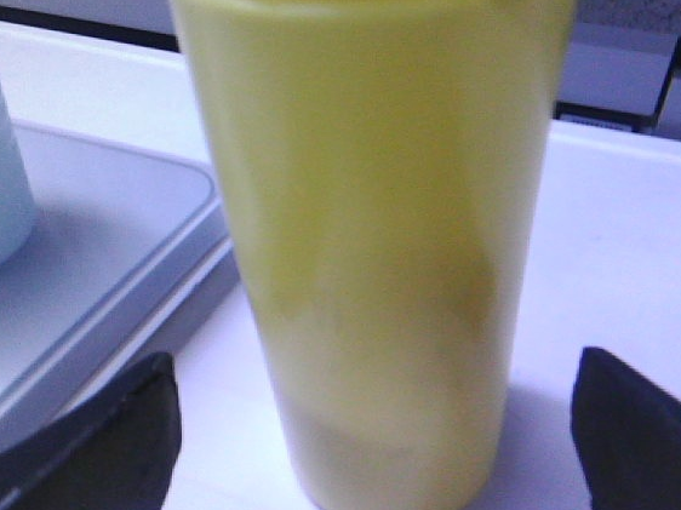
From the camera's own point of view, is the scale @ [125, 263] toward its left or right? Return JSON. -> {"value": "left"}
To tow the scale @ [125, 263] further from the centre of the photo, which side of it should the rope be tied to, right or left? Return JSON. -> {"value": "left"}
